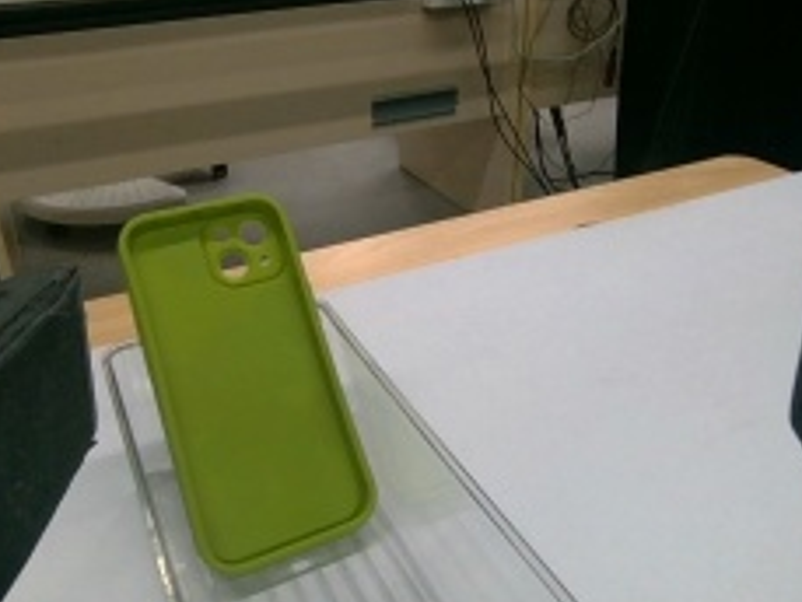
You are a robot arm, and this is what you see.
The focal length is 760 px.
Query: Do you know how wide the green case at column 257, row 418 is (inches)? Return JSON.
Result: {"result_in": 3.0}
Query: The green case at column 257, row 418 — how long is it (inches)? Return JSON.
Result: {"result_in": 6.1}
